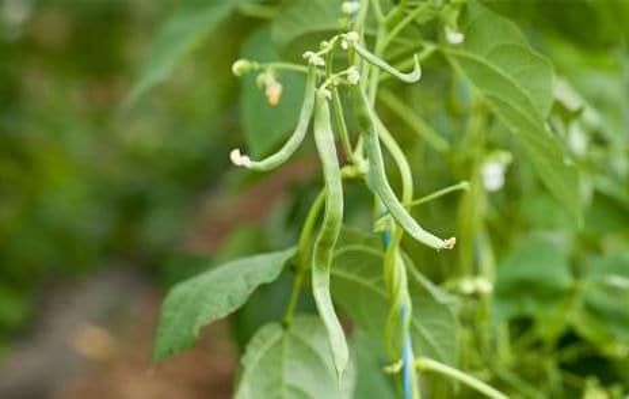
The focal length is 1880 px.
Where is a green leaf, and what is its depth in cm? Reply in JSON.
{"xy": [212, 299], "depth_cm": 89.6}
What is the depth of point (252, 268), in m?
0.901
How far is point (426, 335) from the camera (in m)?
0.943
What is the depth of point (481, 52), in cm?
93.0
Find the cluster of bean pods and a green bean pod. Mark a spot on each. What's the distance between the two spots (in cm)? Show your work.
Cluster of bean pods: at (334, 175), depth ≈ 79.3 cm
Green bean pod: at (328, 231), depth ≈ 81.1 cm
Difference across the image ≈ 2.4 cm
Depth difference = 81.1 − 79.3 = 1.8 cm
Straight-line distance = √(difference across the image² + depth difference²) = √(2.4² + 1.8²) = 3.0 cm
